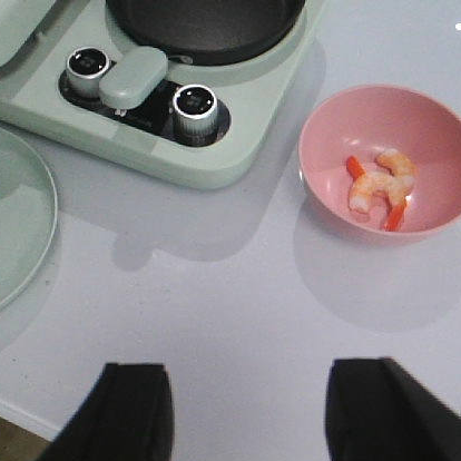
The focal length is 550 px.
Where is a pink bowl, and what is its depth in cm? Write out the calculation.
Location: (366, 119)
Endpoints: (319, 105), (460, 216)
Size in the image = sqrt((460 - 319)^2 + (216 - 105)^2) = 179 px
Real size: about 13.0 cm
Depth = focal length * real size / size in the image = 550 * 13.0 / 179 = 39.9 cm
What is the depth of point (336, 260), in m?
0.427
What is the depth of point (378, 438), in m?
0.091
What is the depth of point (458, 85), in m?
0.513
